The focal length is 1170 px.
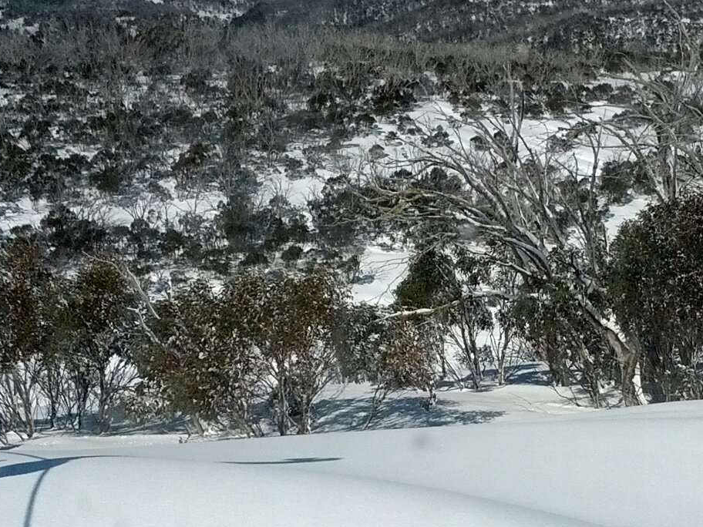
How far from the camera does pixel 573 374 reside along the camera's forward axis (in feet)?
61.0

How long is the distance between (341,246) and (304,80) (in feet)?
40.1

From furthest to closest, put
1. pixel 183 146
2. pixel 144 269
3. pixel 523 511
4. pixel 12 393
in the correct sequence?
pixel 183 146, pixel 144 269, pixel 12 393, pixel 523 511

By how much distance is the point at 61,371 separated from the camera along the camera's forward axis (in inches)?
757

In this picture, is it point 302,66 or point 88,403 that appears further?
point 302,66

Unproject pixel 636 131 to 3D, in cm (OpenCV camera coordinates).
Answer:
(674, -315, 2762)

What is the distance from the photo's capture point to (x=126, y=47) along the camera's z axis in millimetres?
41784

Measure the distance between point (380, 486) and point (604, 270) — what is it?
28.5 feet

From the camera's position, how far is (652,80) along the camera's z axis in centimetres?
1825

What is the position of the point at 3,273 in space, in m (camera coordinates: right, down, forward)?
(-5.42, 0.21, 19.40)

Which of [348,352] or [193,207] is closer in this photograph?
[348,352]

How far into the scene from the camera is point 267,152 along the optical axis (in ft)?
110

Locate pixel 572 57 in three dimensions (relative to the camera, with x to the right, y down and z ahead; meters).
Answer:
(8.03, -7.47, 42.87)

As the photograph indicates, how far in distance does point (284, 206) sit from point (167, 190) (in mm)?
3314

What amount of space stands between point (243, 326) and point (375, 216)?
2968 millimetres

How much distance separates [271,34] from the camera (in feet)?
157

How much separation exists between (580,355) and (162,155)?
61.5 feet

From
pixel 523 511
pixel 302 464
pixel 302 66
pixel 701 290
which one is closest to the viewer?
pixel 523 511

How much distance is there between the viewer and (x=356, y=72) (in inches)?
1540

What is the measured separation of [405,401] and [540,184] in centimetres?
411

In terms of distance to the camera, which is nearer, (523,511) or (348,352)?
(523,511)

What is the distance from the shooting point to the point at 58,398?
19.4 meters

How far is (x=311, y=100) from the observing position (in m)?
36.6
